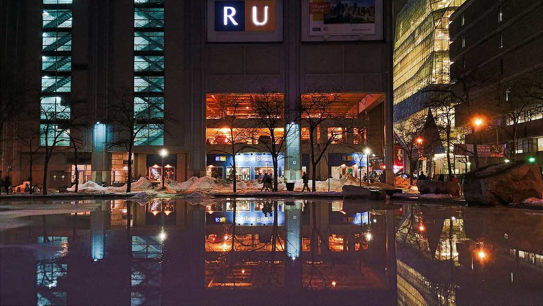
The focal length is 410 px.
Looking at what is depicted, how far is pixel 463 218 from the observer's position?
16.8m

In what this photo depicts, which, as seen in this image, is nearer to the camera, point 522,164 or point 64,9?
point 522,164

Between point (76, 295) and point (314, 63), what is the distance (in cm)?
5131

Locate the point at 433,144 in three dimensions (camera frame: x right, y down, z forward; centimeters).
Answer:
(2687, -145, 6806)

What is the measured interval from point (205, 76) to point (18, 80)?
90.1ft

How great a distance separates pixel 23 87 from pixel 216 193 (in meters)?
16.6

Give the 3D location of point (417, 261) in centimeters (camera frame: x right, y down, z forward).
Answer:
(307, 229, 866)

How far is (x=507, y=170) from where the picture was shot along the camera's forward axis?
22594 millimetres

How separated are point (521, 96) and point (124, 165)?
50.9 m

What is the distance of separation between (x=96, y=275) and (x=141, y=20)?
54068 mm

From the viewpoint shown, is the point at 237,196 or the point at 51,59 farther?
the point at 51,59

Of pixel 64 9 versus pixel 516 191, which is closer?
pixel 516 191

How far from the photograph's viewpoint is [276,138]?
5647cm

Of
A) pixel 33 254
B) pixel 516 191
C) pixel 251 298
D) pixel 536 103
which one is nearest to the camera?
pixel 251 298

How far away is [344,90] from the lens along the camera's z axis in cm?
5481

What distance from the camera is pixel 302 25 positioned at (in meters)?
54.6

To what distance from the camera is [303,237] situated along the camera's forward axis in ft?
39.3

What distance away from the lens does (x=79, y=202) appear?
2825 cm

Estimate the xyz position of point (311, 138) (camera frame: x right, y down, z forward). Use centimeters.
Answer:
(384, -135, 3934)

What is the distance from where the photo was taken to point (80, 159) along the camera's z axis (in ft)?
191

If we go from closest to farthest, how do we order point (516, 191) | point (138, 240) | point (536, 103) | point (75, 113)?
point (138, 240), point (516, 191), point (536, 103), point (75, 113)

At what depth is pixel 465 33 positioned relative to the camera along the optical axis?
65750mm

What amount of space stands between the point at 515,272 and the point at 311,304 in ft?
14.6
